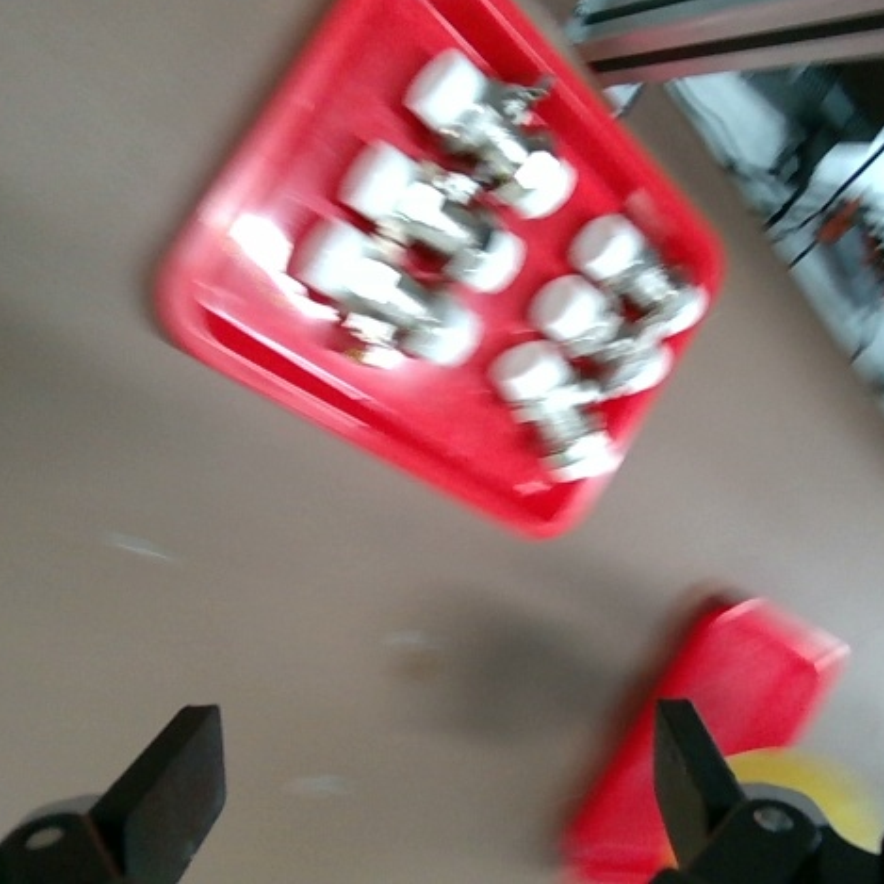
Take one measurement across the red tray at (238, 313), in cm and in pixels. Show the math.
Real span ~ 27.0 cm
Edges: (347, 438), (564, 60)
Apparent span = sqrt((564 - 347)**2 + (438 - 60)**2) = 436 px
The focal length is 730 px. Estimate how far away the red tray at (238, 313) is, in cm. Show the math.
Depth = focal length * real span / apparent span = 730 * 27.0 / 436 = 45.2 cm
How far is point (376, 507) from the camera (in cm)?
50.8
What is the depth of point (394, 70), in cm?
41.9
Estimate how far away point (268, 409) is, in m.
0.446
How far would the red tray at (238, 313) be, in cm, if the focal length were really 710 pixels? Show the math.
Depth = focal length * real span / apparent span = 710 * 27.0 / 436 = 44.0 cm
